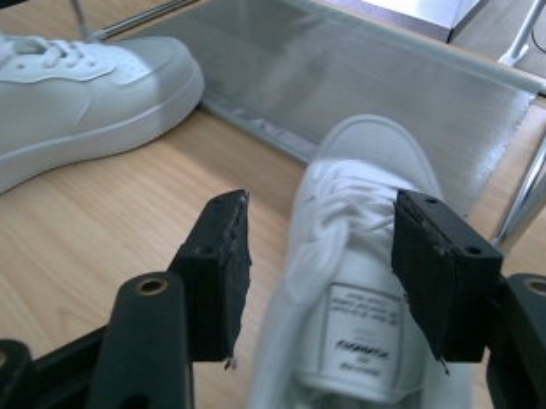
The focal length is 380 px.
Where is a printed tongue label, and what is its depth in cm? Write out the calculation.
Location: (360, 350)
Edges: (356, 384), (369, 290)
Apparent size = √((369 - 356)² + (384 - 290)²) = 95 px
True size ≈ 3.8 cm
Depth = focal length × true size / apparent size = 380 × 3.8 / 95 = 15.2 cm
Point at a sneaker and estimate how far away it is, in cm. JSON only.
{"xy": [34, 104], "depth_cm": 27.0}
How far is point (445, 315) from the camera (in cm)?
7.5
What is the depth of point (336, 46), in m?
0.460
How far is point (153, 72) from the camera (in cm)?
31.8
